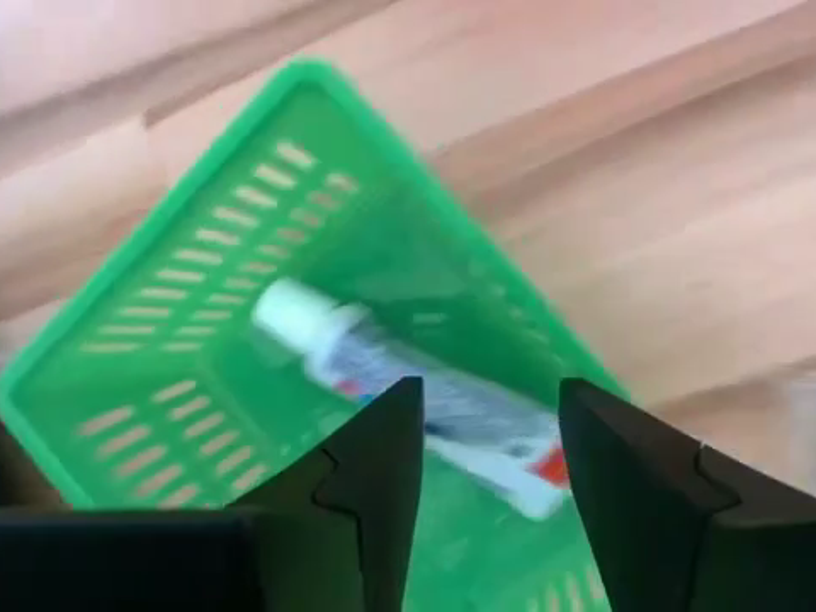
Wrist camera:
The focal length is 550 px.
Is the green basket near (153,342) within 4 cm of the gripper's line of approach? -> Nope
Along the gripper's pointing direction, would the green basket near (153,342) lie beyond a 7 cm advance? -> Nope
